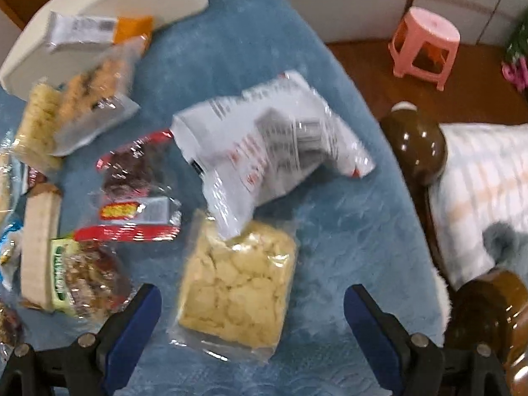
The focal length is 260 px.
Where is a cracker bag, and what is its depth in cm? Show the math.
Location: (239, 284)
Edge pixels: (182, 277), (288, 300)
Size in the image = sqrt((288 - 182)^2 + (300 - 277)^2) = 108 px
Actual size: about 5.7 cm
Distance from the camera = focal length * actual size / size in the image = 260 * 5.7 / 108 = 13.7 cm
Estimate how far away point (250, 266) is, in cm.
13.2
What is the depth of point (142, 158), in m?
0.17
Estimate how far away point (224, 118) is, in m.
0.13
